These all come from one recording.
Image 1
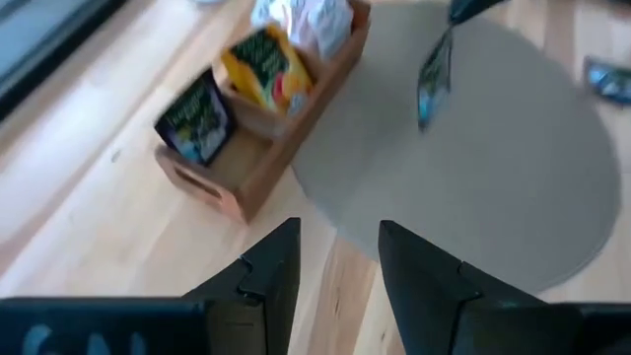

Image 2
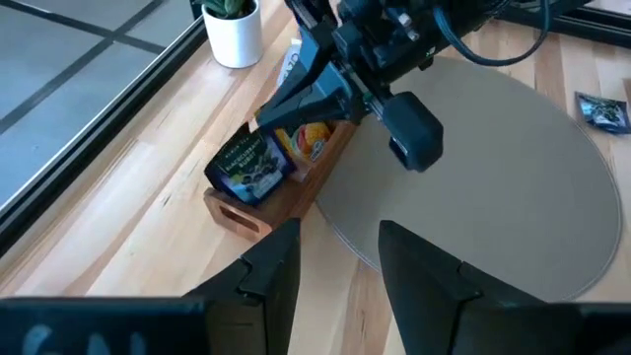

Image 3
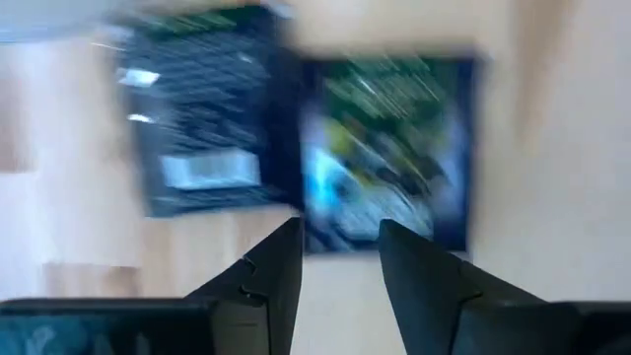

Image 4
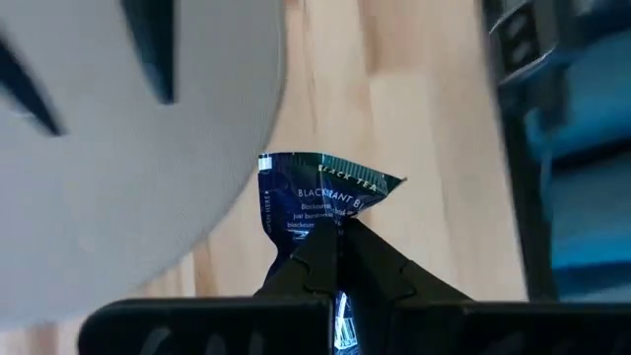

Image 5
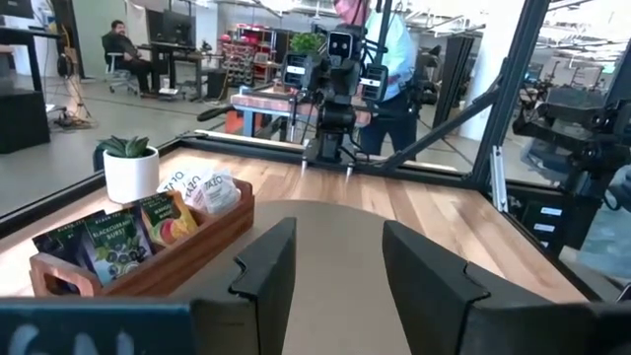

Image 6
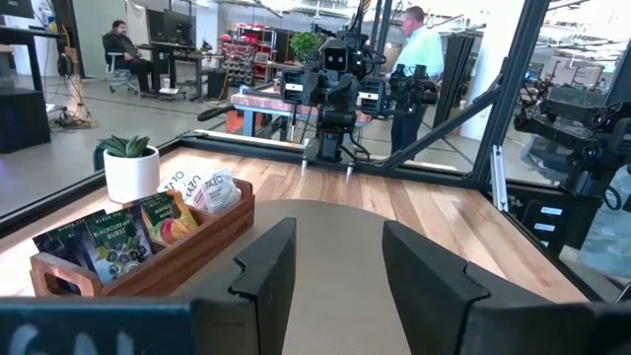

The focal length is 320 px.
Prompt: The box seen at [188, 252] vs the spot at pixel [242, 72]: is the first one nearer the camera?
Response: Yes

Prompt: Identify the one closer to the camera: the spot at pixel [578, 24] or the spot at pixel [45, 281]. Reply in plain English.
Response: That would be the spot at pixel [45, 281].

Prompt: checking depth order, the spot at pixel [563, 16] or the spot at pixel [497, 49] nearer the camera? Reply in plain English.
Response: The spot at pixel [563, 16] is nearer.

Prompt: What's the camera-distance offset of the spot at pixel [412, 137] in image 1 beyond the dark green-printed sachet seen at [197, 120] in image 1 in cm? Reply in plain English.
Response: Just about 8.6 centimetres.

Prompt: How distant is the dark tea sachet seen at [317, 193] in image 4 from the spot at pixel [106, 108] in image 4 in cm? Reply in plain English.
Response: Estimated: 17.8 centimetres.

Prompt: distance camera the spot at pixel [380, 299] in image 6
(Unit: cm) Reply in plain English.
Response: Estimated at 35.8 centimetres.

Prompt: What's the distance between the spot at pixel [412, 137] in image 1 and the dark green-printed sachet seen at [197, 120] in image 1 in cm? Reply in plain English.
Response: Approximately 21.2 centimetres.

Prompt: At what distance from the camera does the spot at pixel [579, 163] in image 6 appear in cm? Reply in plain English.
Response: Around 74.4 centimetres.

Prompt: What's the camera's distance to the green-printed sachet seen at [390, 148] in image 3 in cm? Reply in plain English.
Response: Approximately 11.9 centimetres.

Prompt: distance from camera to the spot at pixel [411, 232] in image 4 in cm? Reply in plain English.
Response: Somewhere near 21.1 centimetres.

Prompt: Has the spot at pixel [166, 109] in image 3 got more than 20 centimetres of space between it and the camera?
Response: No

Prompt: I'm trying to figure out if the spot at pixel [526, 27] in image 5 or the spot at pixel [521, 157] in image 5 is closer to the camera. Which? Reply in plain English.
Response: That's the spot at pixel [526, 27] in image 5.

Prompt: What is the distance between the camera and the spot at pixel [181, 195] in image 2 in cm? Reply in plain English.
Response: About 34.3 centimetres.

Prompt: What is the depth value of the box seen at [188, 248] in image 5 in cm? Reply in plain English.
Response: That's 33.8 centimetres.

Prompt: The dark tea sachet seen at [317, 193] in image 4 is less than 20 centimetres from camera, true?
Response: Yes

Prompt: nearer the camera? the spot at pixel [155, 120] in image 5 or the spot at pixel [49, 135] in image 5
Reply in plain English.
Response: the spot at pixel [49, 135] in image 5

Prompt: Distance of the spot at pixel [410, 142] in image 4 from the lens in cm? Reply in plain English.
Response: Around 21.6 centimetres.

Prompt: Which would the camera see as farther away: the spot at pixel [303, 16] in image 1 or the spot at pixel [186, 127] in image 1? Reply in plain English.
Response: The spot at pixel [303, 16] in image 1 lies farther out.

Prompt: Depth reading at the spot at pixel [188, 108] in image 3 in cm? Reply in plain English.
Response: I'd say 12.0 centimetres.

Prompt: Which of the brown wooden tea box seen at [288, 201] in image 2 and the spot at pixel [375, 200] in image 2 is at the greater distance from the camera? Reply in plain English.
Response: Looks like the spot at pixel [375, 200] in image 2.

